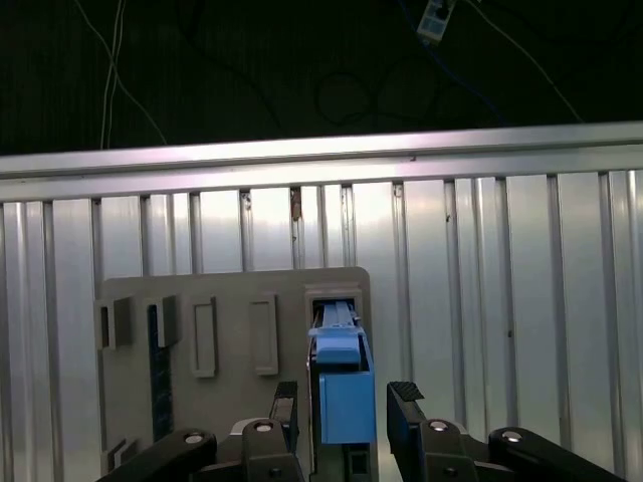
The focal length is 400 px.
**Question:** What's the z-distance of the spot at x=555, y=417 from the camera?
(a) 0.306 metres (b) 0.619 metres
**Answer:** (a) 0.306 metres

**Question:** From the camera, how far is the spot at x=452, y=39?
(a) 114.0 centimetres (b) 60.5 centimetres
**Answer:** (a) 114.0 centimetres

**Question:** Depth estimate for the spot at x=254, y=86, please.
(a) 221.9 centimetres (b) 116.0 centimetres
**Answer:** (b) 116.0 centimetres

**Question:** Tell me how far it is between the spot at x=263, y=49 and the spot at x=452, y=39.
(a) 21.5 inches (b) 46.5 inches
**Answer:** (a) 21.5 inches

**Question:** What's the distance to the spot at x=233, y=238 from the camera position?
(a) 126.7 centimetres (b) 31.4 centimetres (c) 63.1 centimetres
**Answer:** (b) 31.4 centimetres

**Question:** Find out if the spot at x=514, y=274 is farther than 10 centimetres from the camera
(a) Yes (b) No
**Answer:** (a) Yes

